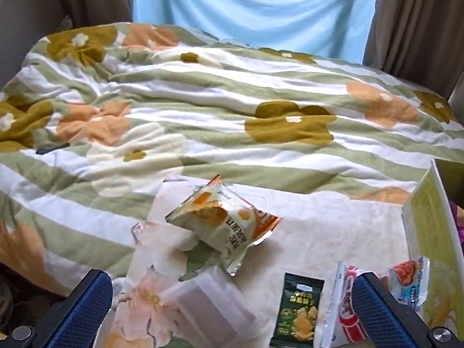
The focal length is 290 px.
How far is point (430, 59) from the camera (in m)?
1.12
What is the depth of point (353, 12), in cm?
116.9
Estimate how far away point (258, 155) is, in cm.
73.9
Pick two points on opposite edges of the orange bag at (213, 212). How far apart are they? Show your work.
True size ≈ 10.5 cm
Endpoints: (192, 194), (253, 245)
Size in the image = √((253 − 192)² + (245 − 194)²) = 80 px
